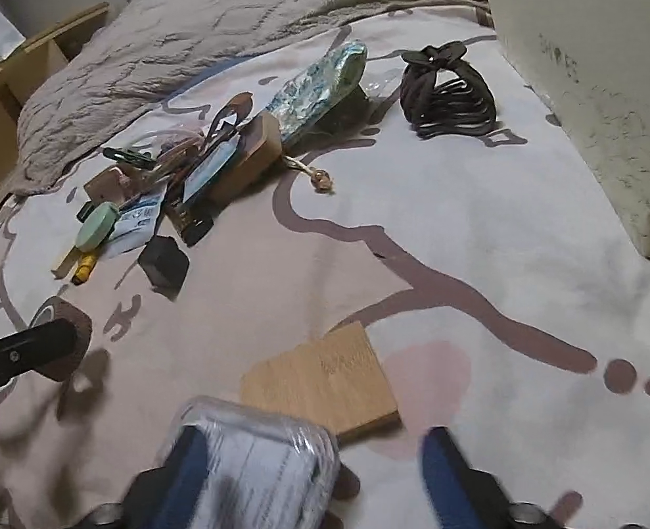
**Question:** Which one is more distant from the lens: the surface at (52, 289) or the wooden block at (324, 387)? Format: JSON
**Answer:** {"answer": "surface at (52, 289)"}

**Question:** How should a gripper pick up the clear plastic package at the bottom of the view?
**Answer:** Gently, without crushing it

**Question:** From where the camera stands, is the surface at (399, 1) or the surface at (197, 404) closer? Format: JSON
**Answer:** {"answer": "surface at (197, 404)"}

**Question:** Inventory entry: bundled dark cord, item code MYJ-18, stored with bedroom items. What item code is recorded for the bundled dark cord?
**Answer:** The recorded item code is MYJ-18.

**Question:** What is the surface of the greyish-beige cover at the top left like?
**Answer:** It has a quilted, wrinkled texture.

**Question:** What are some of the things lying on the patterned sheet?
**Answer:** Dark bundled cord, wooden blocks, clear plastic package, pile of small items

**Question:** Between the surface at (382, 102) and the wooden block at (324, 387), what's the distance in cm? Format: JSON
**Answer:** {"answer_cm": 24.8}

